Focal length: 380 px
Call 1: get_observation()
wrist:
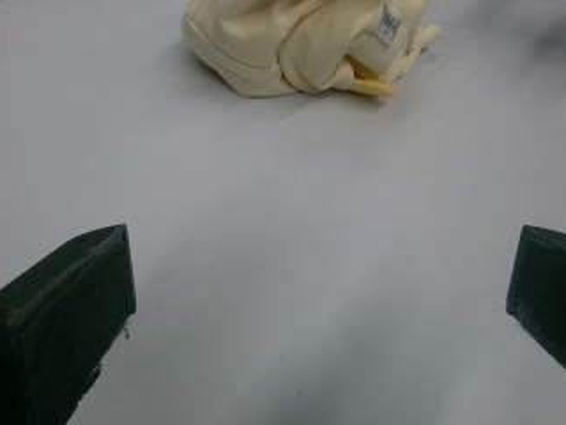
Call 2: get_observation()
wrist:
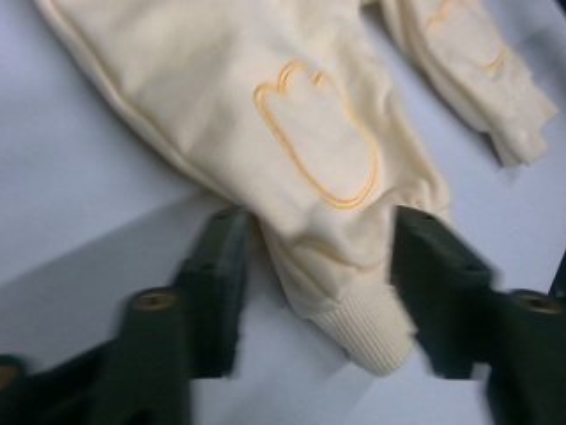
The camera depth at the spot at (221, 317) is 72 millimeters.
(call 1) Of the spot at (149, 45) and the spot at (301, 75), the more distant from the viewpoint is the spot at (149, 45).
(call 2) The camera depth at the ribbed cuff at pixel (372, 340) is 121 millimeters.
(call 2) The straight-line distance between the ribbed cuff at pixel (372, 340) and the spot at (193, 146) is 86 millimeters.
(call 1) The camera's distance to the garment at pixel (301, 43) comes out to 224 millimeters.
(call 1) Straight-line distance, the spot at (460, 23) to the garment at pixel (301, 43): 217 millimeters.
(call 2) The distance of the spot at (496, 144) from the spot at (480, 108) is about 28 millimeters.
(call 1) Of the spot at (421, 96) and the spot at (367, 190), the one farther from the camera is the spot at (421, 96).
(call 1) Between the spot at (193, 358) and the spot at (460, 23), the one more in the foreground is the spot at (193, 358).
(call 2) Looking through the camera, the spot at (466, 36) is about 265 millimeters away.
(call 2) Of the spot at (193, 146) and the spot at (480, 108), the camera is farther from the spot at (480, 108).
